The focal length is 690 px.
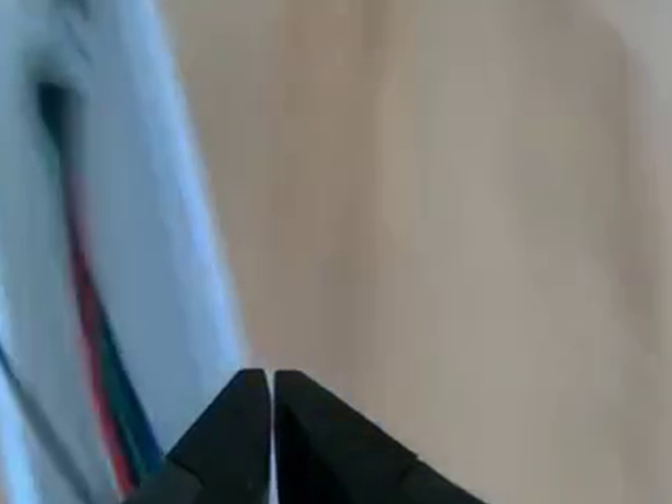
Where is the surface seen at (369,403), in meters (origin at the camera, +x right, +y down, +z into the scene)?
(0.009, 0.043, 0.198)

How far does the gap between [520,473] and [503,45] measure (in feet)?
0.475

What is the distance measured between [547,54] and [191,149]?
0.138 meters

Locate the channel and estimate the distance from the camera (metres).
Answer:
(11, 189), 0.176 metres

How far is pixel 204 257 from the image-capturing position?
0.193 m

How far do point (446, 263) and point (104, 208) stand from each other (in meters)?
0.105

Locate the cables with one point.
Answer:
(90, 337)

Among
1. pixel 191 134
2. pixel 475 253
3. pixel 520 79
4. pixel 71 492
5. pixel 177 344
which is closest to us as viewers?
pixel 71 492

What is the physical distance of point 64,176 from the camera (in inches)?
7.25

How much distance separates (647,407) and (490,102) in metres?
0.110

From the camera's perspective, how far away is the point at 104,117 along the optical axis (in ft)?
0.637

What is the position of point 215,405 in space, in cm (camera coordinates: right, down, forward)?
(-1.6, 2.0, 8.8)

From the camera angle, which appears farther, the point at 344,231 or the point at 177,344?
the point at 344,231

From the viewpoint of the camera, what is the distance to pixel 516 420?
0.704ft

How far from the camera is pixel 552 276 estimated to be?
0.236m

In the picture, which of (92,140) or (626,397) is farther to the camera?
(626,397)

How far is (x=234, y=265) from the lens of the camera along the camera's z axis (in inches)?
7.67

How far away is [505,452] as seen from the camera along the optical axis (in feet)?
0.689

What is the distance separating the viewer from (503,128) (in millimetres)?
247
